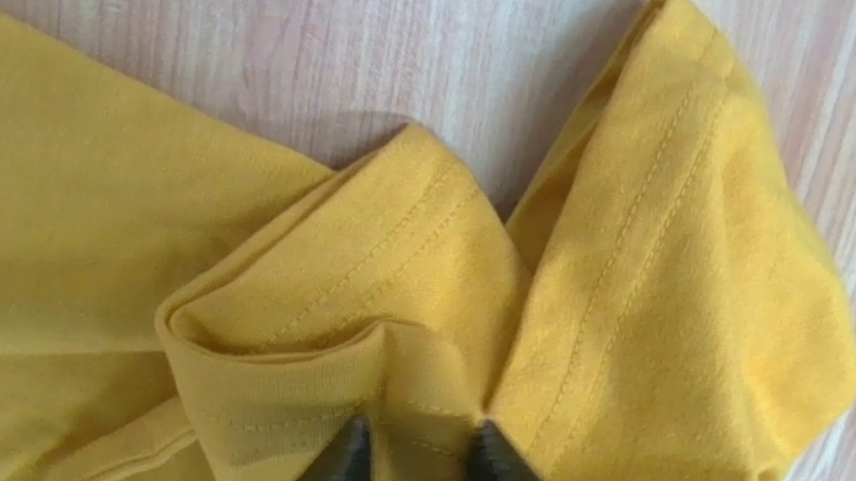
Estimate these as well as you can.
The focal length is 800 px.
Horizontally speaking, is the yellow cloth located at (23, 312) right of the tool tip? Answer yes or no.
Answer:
No.
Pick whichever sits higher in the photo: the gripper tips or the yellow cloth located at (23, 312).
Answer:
The yellow cloth located at (23, 312).
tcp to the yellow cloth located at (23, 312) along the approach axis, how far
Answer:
2.2 cm.
